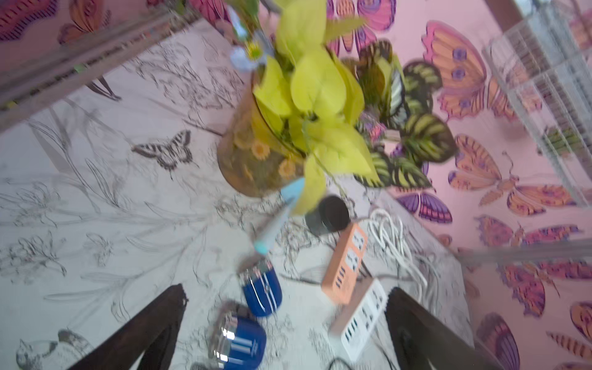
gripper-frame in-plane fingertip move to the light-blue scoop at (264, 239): 3.7 centimetres to the left, then 15.0 centimetres down
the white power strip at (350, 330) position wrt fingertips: 11.3 centimetres to the right, then 29.4 centimetres down, then 15.1 centimetres forward
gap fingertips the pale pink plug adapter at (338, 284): 32.9 centimetres
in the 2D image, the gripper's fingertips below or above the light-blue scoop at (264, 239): below
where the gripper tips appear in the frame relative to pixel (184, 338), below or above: above
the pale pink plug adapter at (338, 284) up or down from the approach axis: down
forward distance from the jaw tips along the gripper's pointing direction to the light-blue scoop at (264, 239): 20.7 centimetres
